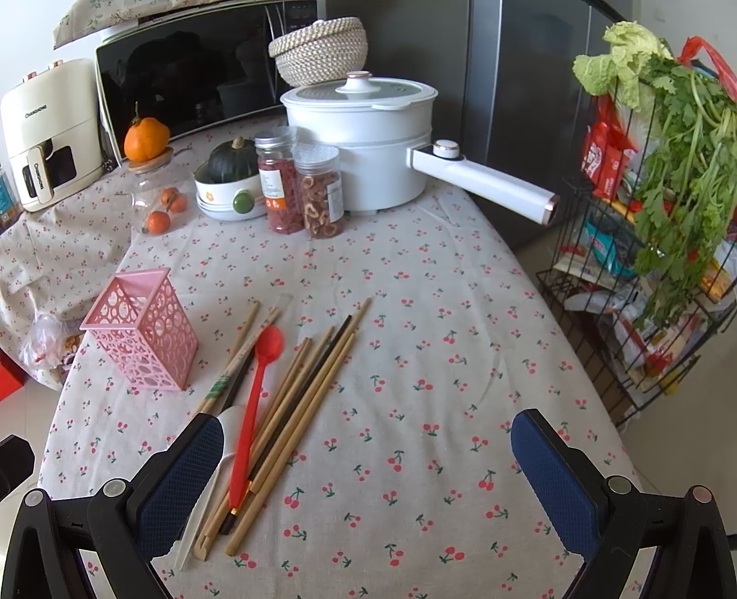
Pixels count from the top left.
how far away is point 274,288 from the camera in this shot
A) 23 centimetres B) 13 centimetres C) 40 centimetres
C)
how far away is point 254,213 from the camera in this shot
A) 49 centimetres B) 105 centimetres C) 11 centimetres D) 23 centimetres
A)
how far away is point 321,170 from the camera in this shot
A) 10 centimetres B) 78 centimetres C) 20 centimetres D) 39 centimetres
D)
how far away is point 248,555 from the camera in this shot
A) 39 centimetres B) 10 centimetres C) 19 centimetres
C)
